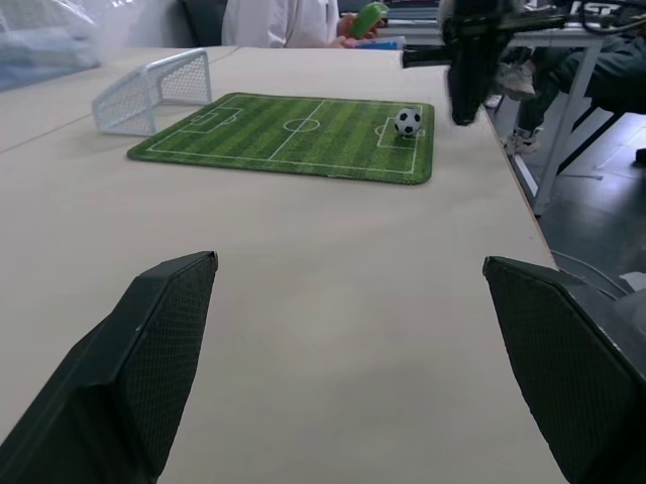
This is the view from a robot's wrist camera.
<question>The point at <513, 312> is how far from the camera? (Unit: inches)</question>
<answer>Approximately 3.5in.</answer>
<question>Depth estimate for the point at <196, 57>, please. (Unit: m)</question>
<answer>Approximately 0.402m.</answer>
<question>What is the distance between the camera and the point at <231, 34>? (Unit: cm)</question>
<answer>Approximately 116.8cm.</answer>
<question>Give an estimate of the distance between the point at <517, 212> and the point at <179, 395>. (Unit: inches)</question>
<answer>Approximately 8.8in.</answer>
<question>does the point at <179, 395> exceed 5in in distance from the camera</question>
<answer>No.</answer>
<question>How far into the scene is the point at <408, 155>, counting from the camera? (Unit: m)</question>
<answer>Approximately 0.304m.</answer>
